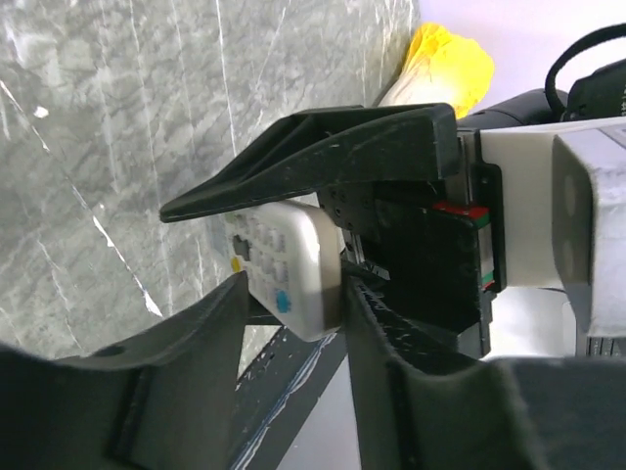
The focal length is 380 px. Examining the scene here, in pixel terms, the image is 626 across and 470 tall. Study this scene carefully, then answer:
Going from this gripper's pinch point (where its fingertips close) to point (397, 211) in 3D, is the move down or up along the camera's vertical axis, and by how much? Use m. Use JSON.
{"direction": "up", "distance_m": 0.028}

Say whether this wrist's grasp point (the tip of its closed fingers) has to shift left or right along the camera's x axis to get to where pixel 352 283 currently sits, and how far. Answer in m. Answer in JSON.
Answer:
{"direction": "right", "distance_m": 0.020}

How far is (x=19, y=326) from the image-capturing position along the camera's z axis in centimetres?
21.3

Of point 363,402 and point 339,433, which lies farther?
point 339,433

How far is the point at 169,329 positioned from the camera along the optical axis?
3.54 inches

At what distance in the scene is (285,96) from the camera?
1.222ft

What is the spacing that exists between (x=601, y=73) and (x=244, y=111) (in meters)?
0.255

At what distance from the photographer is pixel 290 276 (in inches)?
5.32

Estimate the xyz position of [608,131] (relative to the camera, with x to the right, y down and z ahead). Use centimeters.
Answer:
(7.5, -2.7, 9.5)

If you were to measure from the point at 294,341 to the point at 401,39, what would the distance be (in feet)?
1.501

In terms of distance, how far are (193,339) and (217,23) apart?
0.975 feet

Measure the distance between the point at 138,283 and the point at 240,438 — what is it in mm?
183

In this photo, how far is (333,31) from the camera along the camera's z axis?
0.427 meters

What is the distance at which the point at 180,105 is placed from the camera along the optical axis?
28.3 cm

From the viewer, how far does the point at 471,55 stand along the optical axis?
0.528 meters

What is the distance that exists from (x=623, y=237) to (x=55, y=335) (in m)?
0.271

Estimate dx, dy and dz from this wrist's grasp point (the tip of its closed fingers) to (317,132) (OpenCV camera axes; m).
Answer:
(0.008, -0.065, 0.023)

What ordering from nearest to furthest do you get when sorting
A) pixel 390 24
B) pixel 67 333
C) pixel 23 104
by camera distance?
pixel 23 104
pixel 67 333
pixel 390 24

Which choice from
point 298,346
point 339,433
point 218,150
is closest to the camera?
point 218,150

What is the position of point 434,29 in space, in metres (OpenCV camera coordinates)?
(0.178, -0.299, 0.547)

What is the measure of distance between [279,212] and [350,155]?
32 millimetres

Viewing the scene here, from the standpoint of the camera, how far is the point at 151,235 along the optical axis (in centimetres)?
27.2

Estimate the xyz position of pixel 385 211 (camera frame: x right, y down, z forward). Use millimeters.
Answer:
(31, -11, 162)

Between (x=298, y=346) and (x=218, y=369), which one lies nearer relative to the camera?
(x=218, y=369)

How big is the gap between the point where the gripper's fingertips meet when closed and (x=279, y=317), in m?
0.015

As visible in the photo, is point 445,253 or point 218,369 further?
point 445,253

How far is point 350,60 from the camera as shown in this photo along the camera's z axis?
45.9cm
